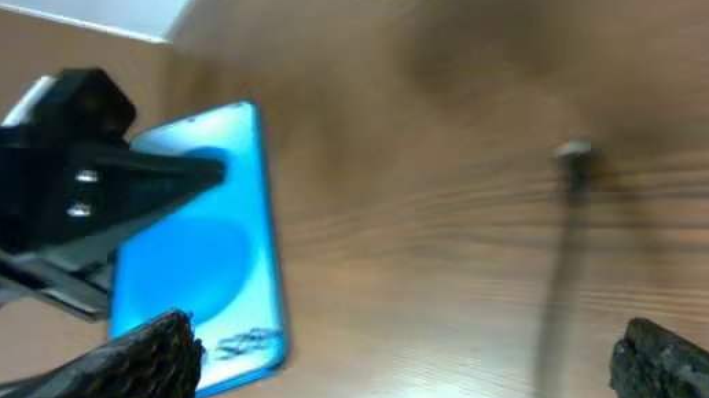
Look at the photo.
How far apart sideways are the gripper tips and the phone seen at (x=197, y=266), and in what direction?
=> left: 98 millimetres
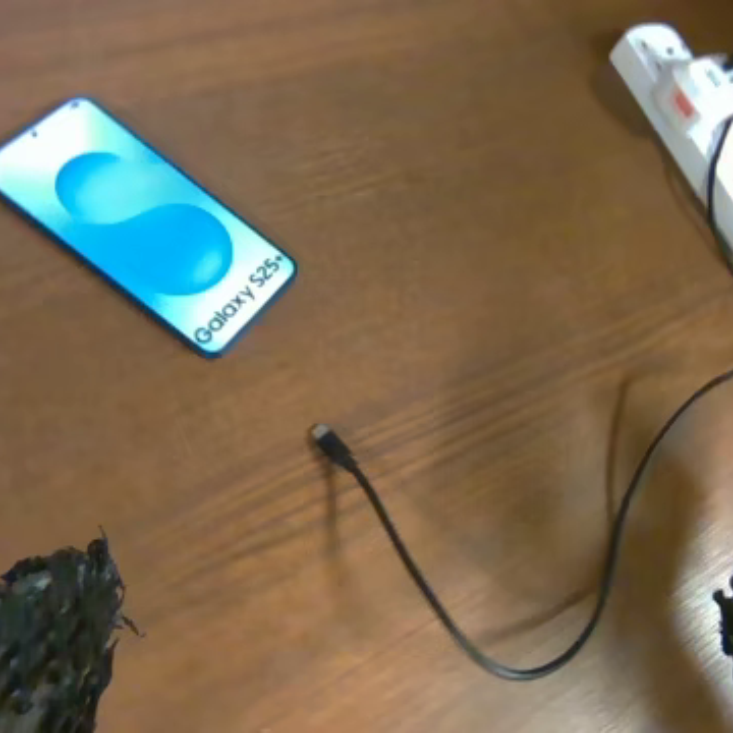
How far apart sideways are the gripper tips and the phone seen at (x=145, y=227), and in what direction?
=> left: 156 millimetres
